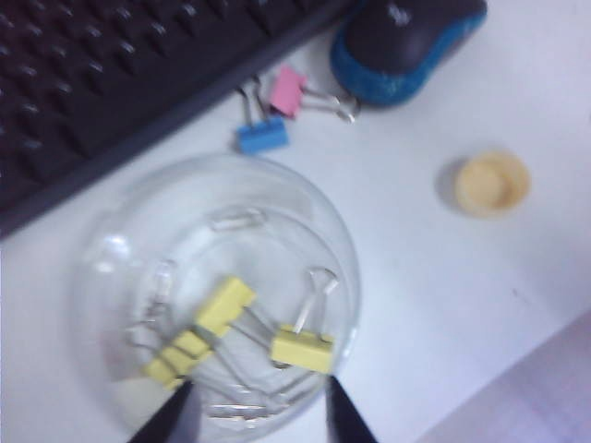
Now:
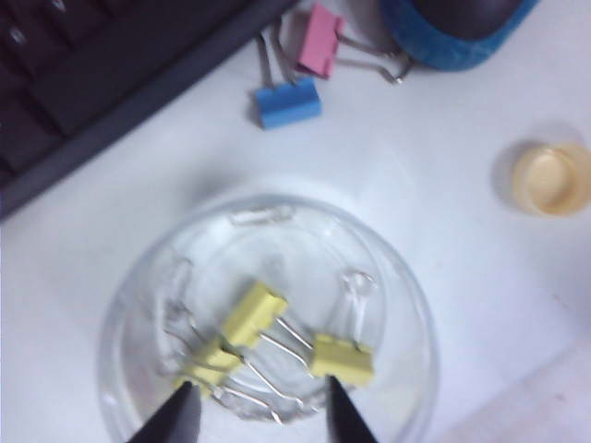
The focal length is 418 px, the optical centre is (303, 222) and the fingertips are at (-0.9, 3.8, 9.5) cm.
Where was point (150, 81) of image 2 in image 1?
[154, 118]
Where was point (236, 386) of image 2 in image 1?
[206, 378]
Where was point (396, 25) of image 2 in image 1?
[341, 72]
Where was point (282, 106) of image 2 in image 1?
[256, 135]
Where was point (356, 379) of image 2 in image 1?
[319, 365]
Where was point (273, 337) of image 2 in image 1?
[241, 328]
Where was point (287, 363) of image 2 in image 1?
[255, 355]
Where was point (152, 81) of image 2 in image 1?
[156, 118]
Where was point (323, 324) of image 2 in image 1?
[288, 316]
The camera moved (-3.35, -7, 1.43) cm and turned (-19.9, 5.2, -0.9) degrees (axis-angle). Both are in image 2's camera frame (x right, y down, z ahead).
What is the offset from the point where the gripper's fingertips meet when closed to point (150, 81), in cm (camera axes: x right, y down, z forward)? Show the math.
In image 1: (154, 118)
Lens distortion: small
Corrected for the turn = (154, 118) rotated by (19.9, -5.2, 0.9) degrees = (82, -71)
Shift in y = -71 − 81 = -152 px
Pixels from centre = -71 − 222 = -293 px
Depth = (focal length × move down − pixels from centre × move ahead) / shift = (418 × (-7) − (-293) × 1.43) / (-152) = (-2926 − (-418.99)) / (-152) = -2507.01 / (-152) = 16.5 cm
Right of the camera = (x − centre x) × depth / focal length = (150 − 303) × 16.5 / 418 = -6.0 cm
Down from the camera = (y − centre y) × depth / focal length = (81 − 222) × 16.5 / 418 = -5.6 cm
From the fingertips = (right, down, depth) − fingertips = (-6.0, -5.6, 16.5) − (-0.9, 3.8, 9.5) = (-5.1, -9.4, 7.0) cm
Between the fingers? no
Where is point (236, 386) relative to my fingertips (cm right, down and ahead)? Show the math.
In image 1: (206, 378)
Lens distortion: small
Corrected for the turn = (206, 378) rotated by (19.9, -5.2, 0.9) degrees = (171, 226)
Shift in y = 226 − 386 = -160 px
Pixels from centre = 226 − 222 = 4 px
Depth = (focal length × move down − pixels from centre × move ahead) / shift = (418 × (-7) − 4 × 1.43) / (-160) = (-2926 − 5.72) / (-160) = -2931.72 / (-160) = 18.3 cm
Right of the camera = (x − centre x) × depth / focal length = (236 − 303) × 18.3 / 418 = -2.9 cm
Down from the camera = (y − centre y) × depth / focal length = (386 − 222) × 18.3 / 418 = 7.2 cm
From the fingertips = (right, down, depth) − fingertips = (-2.9, 7.2, 18.3) − (-0.9, 3.8, 9.5) = (-2.0, 3.4, 8.8) cm
Between the fingers? no
